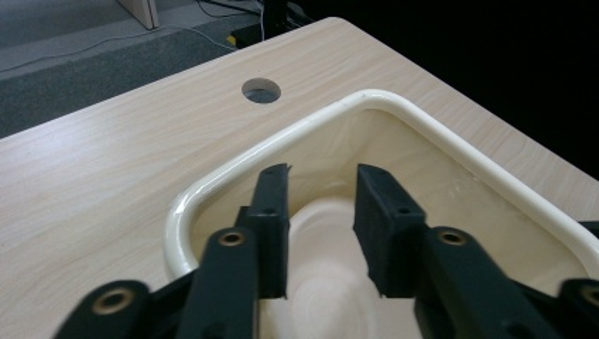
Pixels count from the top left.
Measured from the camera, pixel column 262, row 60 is 430 millimetres away.
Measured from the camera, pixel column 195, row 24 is 1598 millimetres away.
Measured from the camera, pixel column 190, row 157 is 312 millimetres away.
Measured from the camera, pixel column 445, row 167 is 182 millimetres away.
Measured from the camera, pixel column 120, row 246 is 249 millimetres away.
